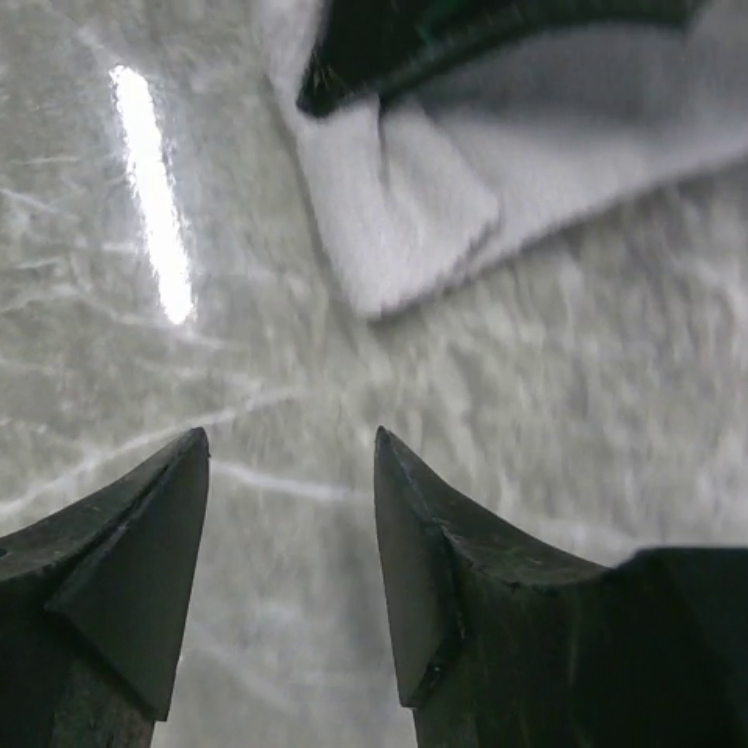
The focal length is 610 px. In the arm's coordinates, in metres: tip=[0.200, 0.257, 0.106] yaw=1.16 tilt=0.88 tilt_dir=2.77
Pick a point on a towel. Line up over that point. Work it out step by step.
Towel: pixel (549, 131)
Going straight down, the gripper lands at: (312, 417)
Offset right in the picture ~ 0.089 m
Offset up in the picture ~ 0.108 m
Picture right, in the arm's axes = (cos(yaw), sin(yaw)) = (cos(1.16), sin(1.16)) = (0.399, 0.917)
Picture up, in the arm's axes = (-sin(yaw), cos(yaw)) = (-0.917, 0.399)
Move = offset right * picture right + offset up * picture up = 0.089 * (0.399, 0.917) + 0.108 * (-0.917, 0.399) = (-0.064, 0.125) m
New position = tip + move = (0.200, 0.257) + (-0.064, 0.125) = (0.136, 0.382) m
Distance to move = sqrt((-0.064)**2 + 0.125**2) = 0.140 m
Lined up before the move (within 0.02 m)? 0.140 >= 0.02, so no
